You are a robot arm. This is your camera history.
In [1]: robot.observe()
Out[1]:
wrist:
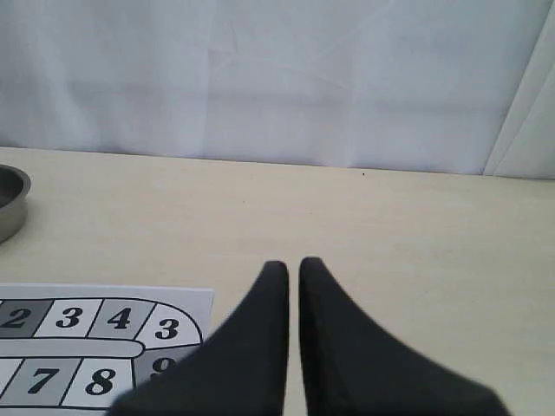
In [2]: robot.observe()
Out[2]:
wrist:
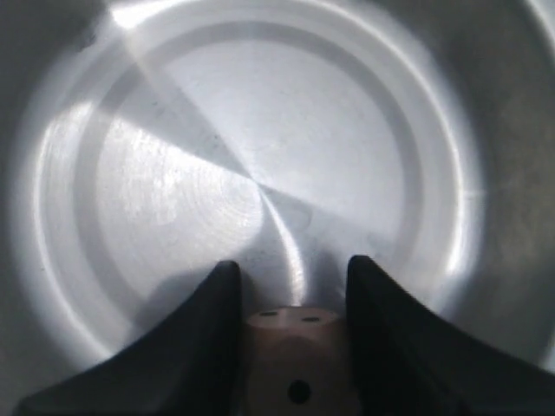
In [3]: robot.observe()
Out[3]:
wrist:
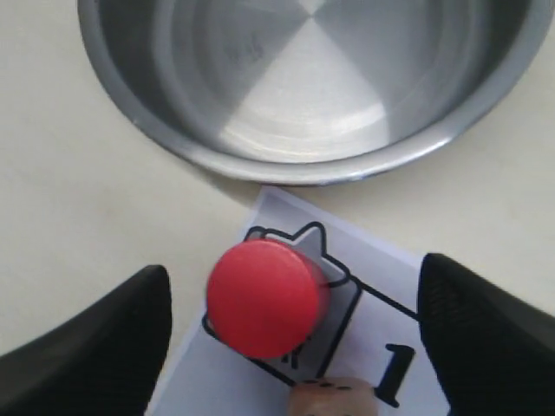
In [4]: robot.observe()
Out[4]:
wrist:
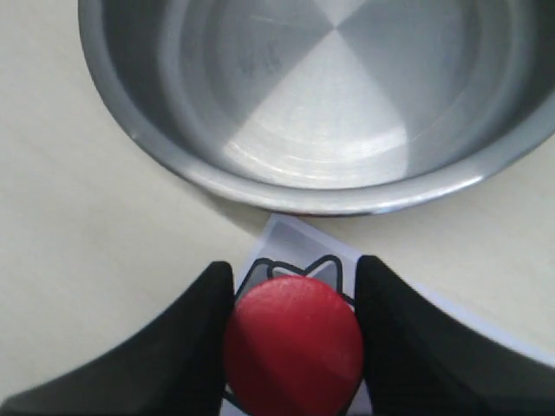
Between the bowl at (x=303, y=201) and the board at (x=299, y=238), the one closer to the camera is the bowl.
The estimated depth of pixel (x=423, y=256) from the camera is 0.154 metres.
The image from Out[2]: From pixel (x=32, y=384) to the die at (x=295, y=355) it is 0.076 metres.
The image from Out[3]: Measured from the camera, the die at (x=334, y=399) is 0.139 metres away.
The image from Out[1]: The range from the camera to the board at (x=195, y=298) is 0.424 metres.
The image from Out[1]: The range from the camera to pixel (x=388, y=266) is 0.489 metres.
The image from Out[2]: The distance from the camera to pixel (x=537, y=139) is 0.121 metres.
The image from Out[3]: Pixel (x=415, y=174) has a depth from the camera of 0.177 metres.
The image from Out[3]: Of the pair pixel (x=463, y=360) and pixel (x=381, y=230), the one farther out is pixel (x=381, y=230).
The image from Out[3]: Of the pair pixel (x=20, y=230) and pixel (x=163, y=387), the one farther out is pixel (x=20, y=230).
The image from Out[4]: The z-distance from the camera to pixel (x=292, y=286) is 0.104 metres.
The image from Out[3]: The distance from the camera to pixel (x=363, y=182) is 0.180 metres.
